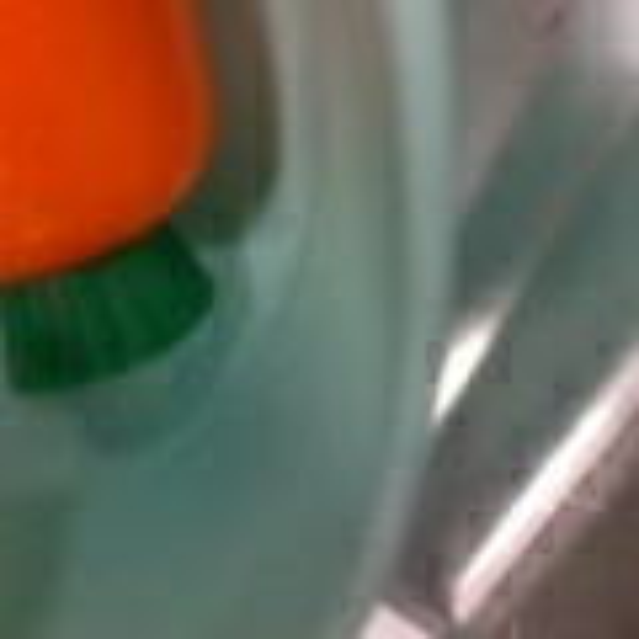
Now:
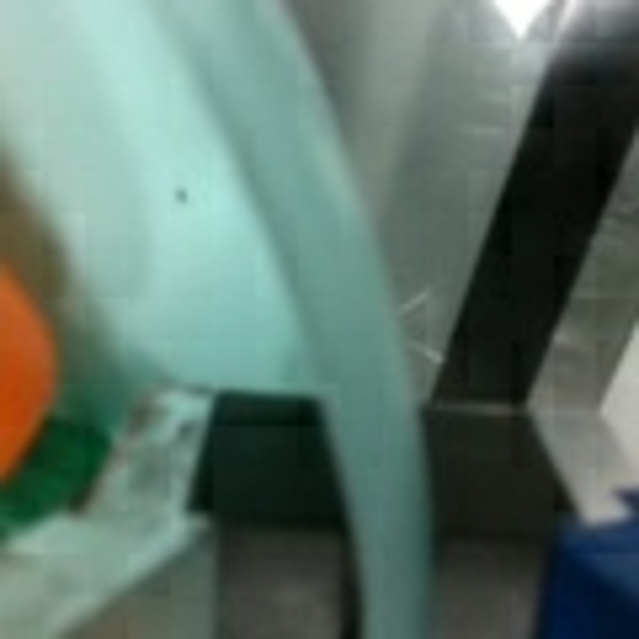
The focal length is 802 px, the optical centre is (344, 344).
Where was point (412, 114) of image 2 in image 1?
out of view
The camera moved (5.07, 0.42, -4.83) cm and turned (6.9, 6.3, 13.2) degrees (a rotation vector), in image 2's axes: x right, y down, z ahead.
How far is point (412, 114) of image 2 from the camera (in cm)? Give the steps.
Same point in image 1: out of view, so can't triangulate
Depth by eye ≈ 17.9 cm
